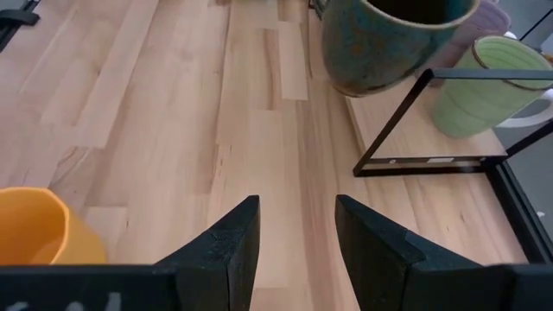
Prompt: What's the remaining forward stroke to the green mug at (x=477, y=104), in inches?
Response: 8.5

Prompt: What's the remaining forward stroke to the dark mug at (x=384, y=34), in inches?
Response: 4.0

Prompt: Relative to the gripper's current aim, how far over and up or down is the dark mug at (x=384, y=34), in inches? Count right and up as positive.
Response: [+2.4, +2.6]

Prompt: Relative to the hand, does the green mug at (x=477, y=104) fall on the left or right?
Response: right

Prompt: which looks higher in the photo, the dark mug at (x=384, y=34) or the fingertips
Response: the dark mug at (x=384, y=34)

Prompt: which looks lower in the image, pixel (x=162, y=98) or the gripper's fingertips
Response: the gripper's fingertips

